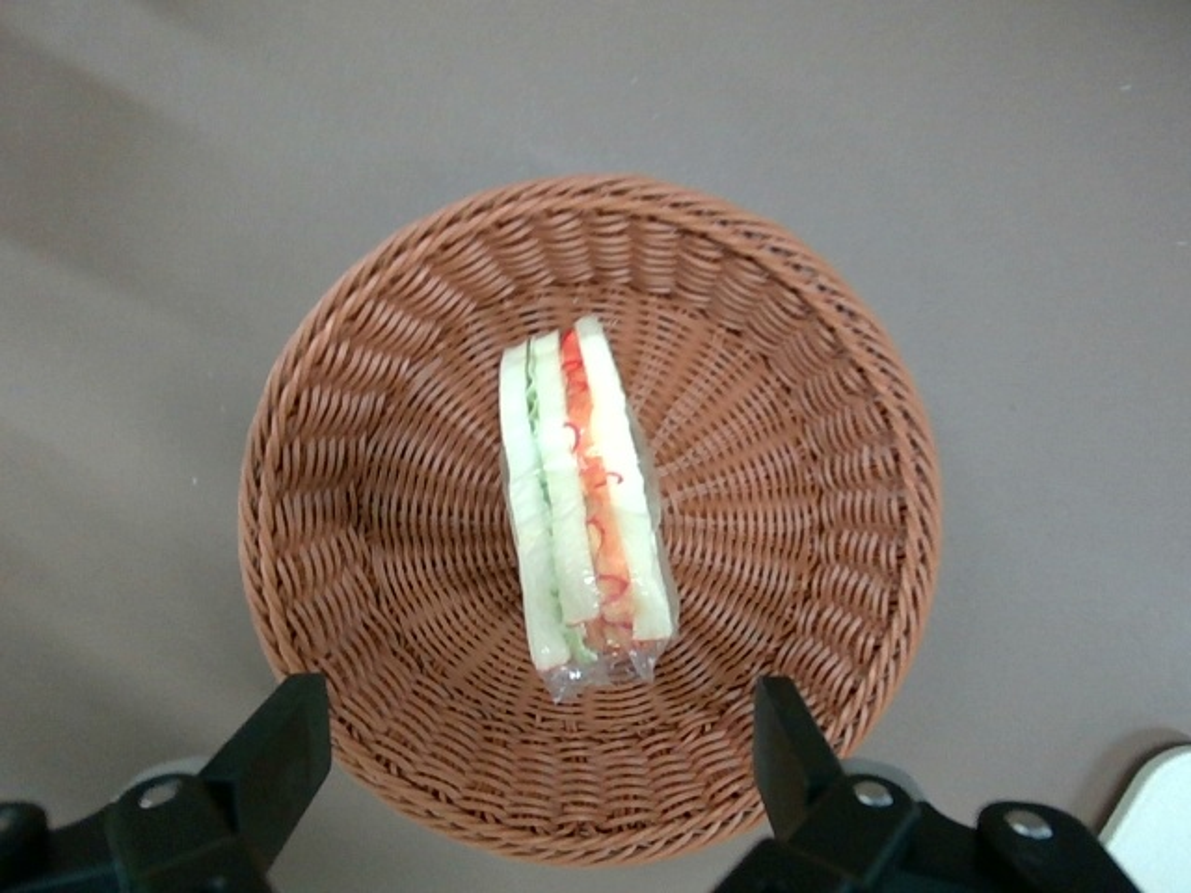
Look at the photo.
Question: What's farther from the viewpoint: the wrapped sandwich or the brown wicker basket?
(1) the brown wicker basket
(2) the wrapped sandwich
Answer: 1

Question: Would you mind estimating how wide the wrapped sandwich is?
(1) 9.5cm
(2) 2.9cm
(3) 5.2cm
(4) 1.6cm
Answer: 3

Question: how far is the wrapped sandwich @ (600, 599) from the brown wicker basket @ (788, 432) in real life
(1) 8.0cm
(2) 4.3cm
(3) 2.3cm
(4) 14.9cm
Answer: 4

